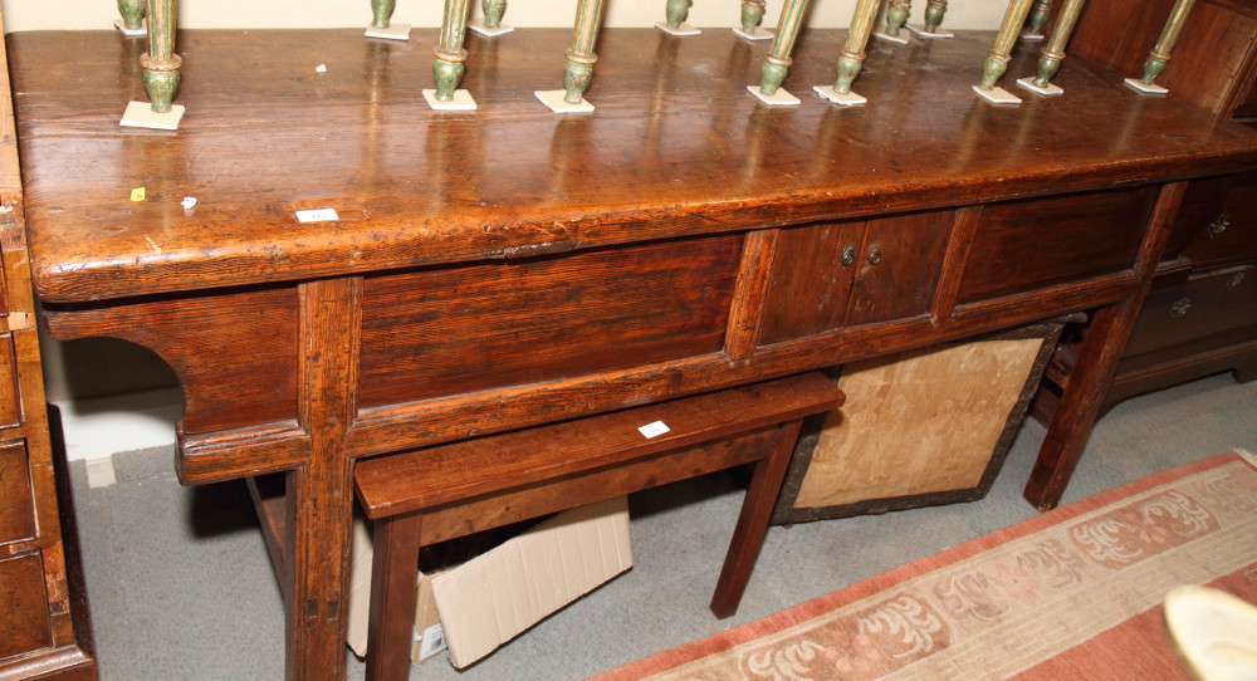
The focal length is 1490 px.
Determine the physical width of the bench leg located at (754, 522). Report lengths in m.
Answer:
0.049
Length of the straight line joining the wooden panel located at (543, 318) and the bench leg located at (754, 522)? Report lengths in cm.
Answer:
65.9
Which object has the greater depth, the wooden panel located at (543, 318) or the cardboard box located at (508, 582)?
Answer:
cardboard box
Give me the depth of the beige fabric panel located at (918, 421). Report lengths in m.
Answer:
2.743
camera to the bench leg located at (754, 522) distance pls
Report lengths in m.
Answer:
2.472
